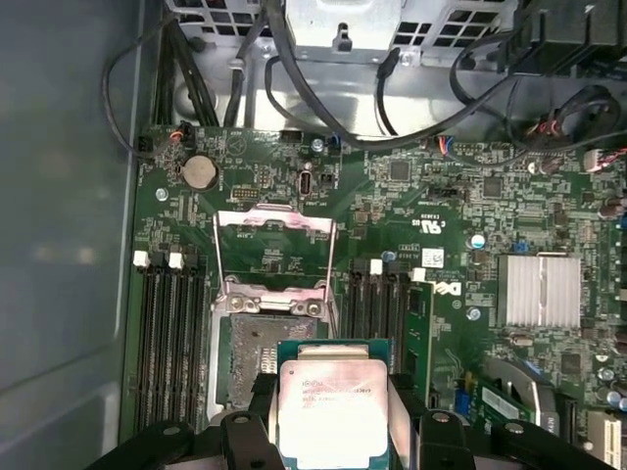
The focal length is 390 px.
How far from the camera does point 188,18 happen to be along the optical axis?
233mm

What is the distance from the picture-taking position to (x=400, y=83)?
257 millimetres

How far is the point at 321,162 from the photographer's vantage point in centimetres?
24.1

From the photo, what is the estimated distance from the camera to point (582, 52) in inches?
6.86

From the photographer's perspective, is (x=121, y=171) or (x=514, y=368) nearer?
(x=514, y=368)

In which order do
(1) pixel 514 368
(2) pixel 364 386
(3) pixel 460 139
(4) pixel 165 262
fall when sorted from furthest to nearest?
(3) pixel 460 139 → (4) pixel 165 262 → (1) pixel 514 368 → (2) pixel 364 386

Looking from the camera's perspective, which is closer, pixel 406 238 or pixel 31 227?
pixel 31 227

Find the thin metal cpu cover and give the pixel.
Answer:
(274, 214)

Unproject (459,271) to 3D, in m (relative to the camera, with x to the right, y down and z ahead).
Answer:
(0.091, 0.020, 0.238)

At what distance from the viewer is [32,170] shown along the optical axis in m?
0.153

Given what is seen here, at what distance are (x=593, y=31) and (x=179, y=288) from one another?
0.245 meters

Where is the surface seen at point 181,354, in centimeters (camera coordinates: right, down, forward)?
(-7.8, 6.9, 23.2)

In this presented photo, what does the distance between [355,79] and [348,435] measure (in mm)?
212

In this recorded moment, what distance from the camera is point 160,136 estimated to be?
9.50 inches

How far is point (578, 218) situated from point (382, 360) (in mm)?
172

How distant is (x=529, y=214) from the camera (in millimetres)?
239

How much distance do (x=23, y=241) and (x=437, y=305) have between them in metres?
0.212

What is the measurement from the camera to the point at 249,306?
23.1 cm
